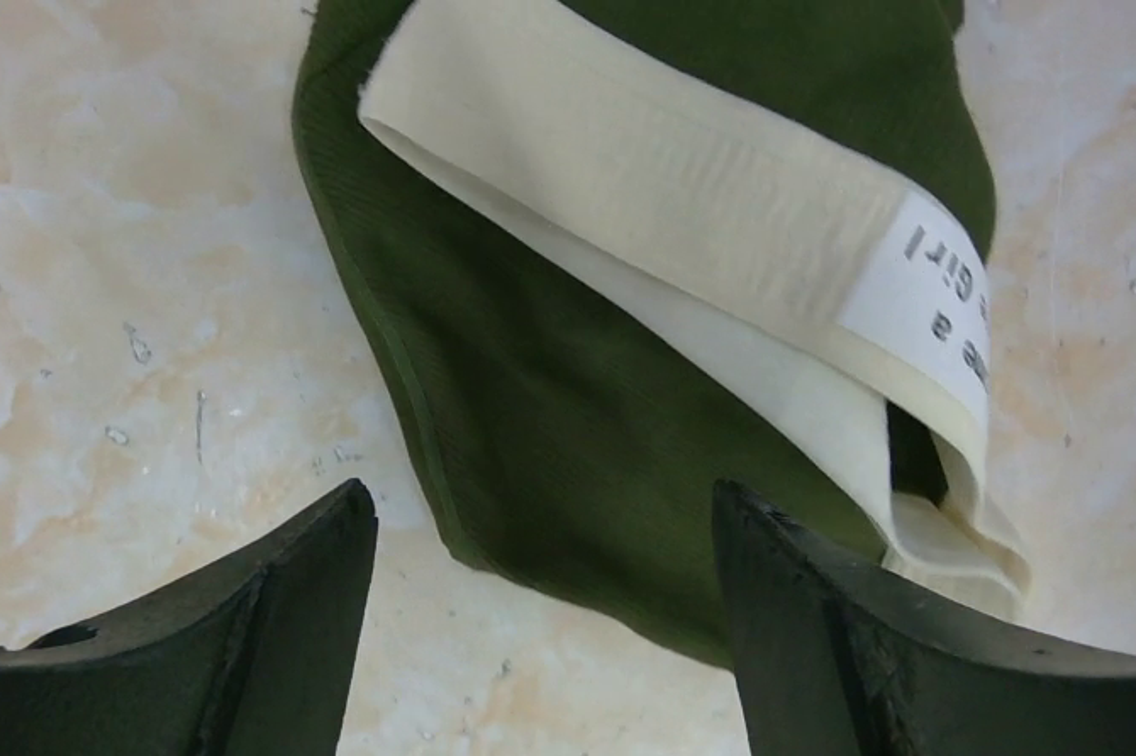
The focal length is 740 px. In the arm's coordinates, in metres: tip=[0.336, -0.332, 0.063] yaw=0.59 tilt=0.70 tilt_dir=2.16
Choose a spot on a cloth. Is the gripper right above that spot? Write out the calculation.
Cloth: pixel (573, 428)
Going straight down, the gripper lands at: (542, 457)
Gap right in the image ≈ 0.008 m
Gap up in the image ≈ 0.008 m
Image right, in the arm's axes = (cos(yaw), sin(yaw)) = (cos(0.59), sin(0.59)) = (0.831, 0.556)
Image up, in the arm's axes = (-sin(yaw), cos(yaw)) = (-0.556, 0.831)
Move = gap right × image right + gap up × image up = 0.008 × (0.831, 0.556) + 0.008 × (-0.556, 0.831) = (0.002, 0.011) m
New position = tip + move = (0.336, -0.332) + (0.002, 0.011) = (0.338, -0.321) m
Length of the move = √(0.002² + 0.011²) = 0.011 m
Lined up (within 0.02 m)? 0.011 < 0.02, so yes
